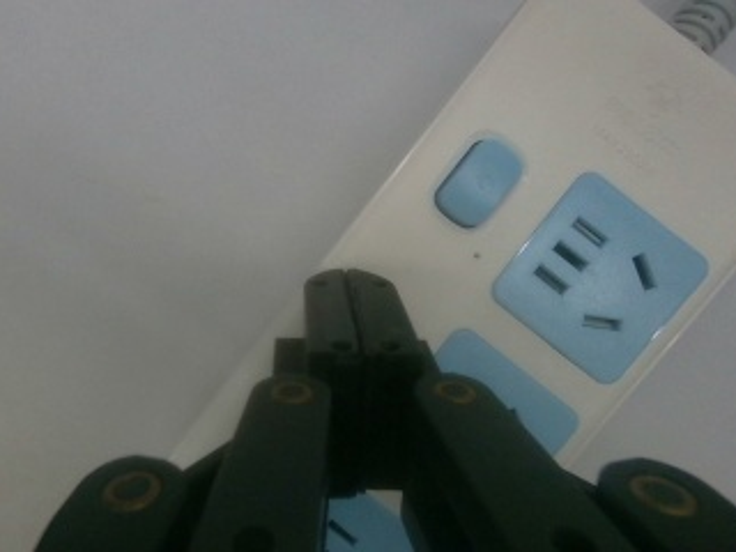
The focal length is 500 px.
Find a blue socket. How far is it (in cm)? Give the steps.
Position in the image: (599, 277)
Edges: (549, 342), (650, 216)
Apparent size = √((650 - 549)² + (342 - 216)²) = 161 px
Actual size ≈ 3.4 cm
Distance from the camera = focal length × actual size / apparent size = 500 × 3.4 / 161 = 10.6 cm
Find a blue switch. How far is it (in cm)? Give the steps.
Position in the image: (479, 182)
Edges: (450, 220), (507, 147)
Apparent size = √((507 - 450)² + (220 - 147)²) = 93 px
Actual size ≈ 1.9 cm
Distance from the camera = focal length × actual size / apparent size = 500 × 1.9 / 93 = 10.2 cm
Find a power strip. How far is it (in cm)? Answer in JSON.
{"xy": [412, 265], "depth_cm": 10.9}
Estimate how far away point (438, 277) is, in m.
0.109
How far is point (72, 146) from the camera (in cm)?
14.0
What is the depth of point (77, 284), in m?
0.142
